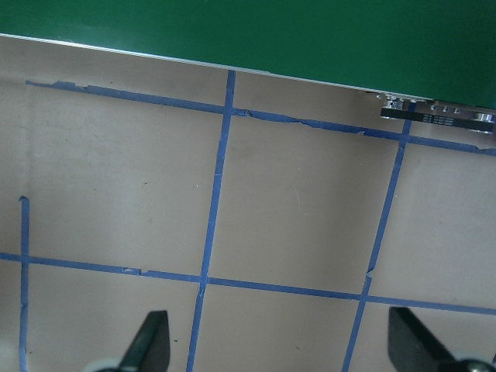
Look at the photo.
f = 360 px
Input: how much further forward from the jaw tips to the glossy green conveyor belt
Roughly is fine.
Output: ~241 millimetres
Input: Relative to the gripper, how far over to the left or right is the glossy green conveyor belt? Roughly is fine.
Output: right by 173 millimetres
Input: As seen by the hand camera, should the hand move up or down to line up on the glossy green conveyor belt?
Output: up
